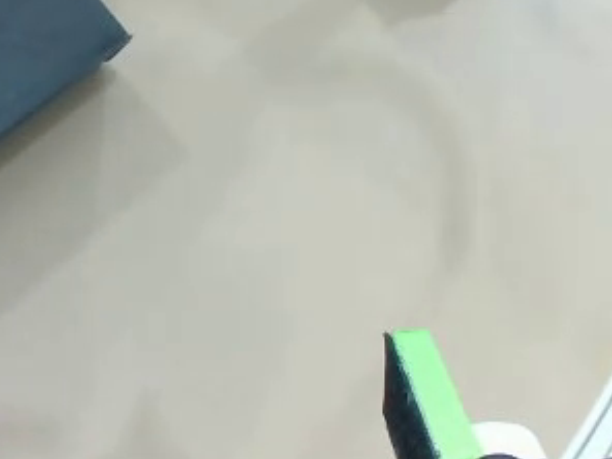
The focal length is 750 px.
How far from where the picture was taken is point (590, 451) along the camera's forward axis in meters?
0.666

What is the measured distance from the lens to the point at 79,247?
426mm

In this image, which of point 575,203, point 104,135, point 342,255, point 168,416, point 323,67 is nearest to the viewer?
point 168,416

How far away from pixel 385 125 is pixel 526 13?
0.620 ft

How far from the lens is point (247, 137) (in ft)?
1.584

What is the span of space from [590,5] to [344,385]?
0.418 m

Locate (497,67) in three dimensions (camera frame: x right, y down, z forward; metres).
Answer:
(0.154, -0.124, 0.573)

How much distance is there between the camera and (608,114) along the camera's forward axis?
0.603 metres

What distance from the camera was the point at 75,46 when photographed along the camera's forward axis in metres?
0.389

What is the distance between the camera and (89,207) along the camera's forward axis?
0.435m

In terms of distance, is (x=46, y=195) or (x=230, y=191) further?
(x=230, y=191)

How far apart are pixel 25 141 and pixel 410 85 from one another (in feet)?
0.899

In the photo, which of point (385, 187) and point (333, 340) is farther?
point (385, 187)

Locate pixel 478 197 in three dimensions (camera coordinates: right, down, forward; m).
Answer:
(0.124, -0.021, 0.531)

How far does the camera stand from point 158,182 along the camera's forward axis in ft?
1.488

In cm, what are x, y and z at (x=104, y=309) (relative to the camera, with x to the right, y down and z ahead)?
(-11.5, 4.7, 42.1)

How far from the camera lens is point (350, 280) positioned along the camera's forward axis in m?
0.479

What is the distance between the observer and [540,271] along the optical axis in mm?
532

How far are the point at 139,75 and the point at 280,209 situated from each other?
0.126 metres

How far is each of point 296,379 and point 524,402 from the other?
0.547 ft

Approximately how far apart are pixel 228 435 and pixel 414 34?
12.64 inches

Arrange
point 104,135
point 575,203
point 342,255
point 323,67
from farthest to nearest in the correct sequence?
point 575,203
point 323,67
point 342,255
point 104,135

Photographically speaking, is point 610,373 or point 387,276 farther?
point 610,373
